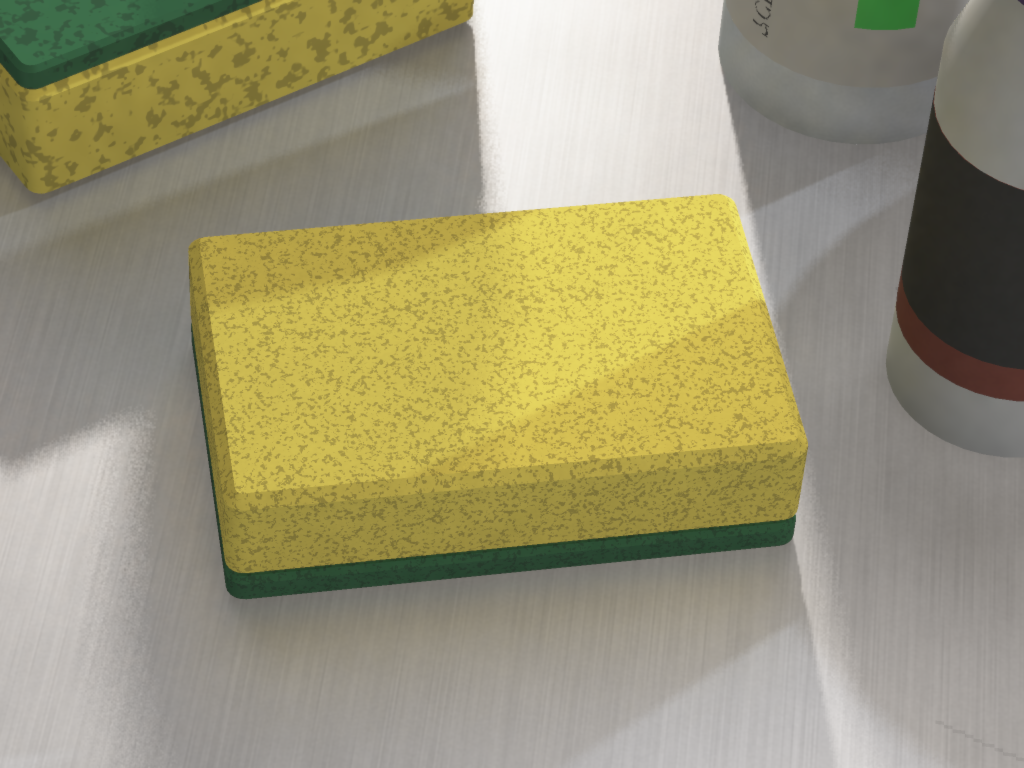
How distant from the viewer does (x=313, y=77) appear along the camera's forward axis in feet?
2.15

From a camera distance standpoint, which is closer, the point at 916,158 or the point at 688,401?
the point at 688,401

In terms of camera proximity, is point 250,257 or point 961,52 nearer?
point 961,52

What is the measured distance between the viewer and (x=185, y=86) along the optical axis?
0.63 metres

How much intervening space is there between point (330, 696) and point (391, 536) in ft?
0.10

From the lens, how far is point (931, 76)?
2.113ft

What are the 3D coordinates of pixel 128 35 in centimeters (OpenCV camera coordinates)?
(-7.1, -6.5, 61.6)

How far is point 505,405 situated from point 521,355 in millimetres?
12

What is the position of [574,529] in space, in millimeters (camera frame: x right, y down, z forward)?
(11, 25, 567)

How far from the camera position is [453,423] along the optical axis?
0.56 meters

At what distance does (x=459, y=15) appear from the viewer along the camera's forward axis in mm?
667

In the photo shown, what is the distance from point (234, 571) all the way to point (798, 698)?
0.321 feet

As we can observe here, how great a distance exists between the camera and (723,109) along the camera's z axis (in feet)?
2.16

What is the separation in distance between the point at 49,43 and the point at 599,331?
0.390 feet

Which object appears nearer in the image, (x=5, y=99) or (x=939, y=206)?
(x=939, y=206)

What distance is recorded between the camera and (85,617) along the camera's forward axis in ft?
1.85

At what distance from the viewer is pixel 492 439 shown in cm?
56.0
